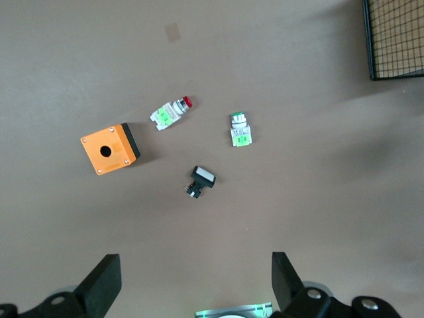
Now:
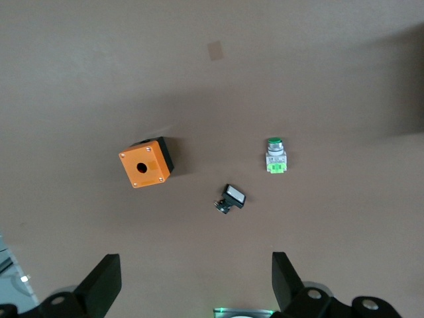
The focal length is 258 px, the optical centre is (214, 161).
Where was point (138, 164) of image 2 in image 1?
[102, 148]
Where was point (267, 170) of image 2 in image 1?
[234, 144]
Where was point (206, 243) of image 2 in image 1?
[180, 235]
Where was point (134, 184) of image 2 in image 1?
[98, 171]
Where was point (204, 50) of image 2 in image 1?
[162, 32]
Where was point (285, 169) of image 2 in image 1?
[250, 141]
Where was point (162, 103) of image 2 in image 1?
[124, 88]
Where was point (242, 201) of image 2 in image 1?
[212, 180]
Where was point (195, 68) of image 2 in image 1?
[154, 50]
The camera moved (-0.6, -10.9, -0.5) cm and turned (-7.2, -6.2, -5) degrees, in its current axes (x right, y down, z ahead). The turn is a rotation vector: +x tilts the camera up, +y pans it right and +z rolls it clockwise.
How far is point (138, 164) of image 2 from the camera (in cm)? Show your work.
Same point in image 1: (102, 148)
Lens distortion: small
Corrected for the turn = (102, 148) rotated by (7.2, 6.2, 5) degrees = (135, 108)
Parallax in y = 108 − 164 = -56 px
Pixels from centre = 108 − 161 = -53 px
Depth = (focal length × move down − pixels from centre × move ahead) / parallax = (258 × (-10.9) − (-53) × (-0.5)) / (-56) = (-2812.2 − 26.5) / (-56) = -2838.7 / (-56) = 50.7 cm
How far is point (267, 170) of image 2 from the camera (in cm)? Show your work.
Same point in image 1: (234, 144)
Lens distortion: small
Corrected for the turn = (234, 144) rotated by (7.2, 6.2, 5) degrees = (266, 114)
Parallax in y = 114 − 170 = -56 px
Pixels from centre = 114 − 161 = -47 px
Depth = (focal length × move down − pixels from centre × move ahead) / parallax = (258 × (-10.9) − (-47) × (-0.5)) / (-56) = (-2812.2 − 23.5) / (-56) = -2835.7 / (-56) = 50.6 cm
